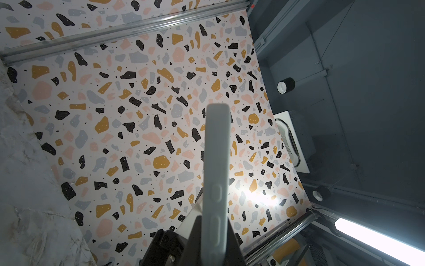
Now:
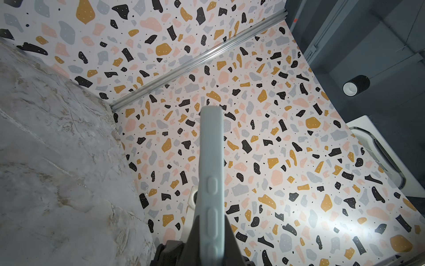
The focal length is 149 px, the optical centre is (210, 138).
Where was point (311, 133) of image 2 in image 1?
[251, 127]
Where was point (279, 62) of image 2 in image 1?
[235, 54]
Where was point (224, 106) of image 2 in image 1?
[177, 89]
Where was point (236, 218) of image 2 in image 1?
[180, 202]
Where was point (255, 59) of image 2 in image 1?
[213, 44]
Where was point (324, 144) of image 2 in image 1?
[259, 138]
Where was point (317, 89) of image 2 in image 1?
[261, 89]
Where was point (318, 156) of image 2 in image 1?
[253, 148]
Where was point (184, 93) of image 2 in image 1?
[128, 62]
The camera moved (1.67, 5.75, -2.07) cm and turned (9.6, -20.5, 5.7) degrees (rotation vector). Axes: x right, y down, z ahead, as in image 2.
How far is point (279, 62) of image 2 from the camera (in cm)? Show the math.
In image 1: (235, 54)
Lens distortion: small, but non-square pixels can throw off triangulation
Estimated depth ~ 72.5 cm
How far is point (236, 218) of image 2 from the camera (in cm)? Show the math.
In image 1: (180, 202)
Lens distortion: small, but non-square pixels can throw off triangulation
Estimated depth ~ 61.4 cm
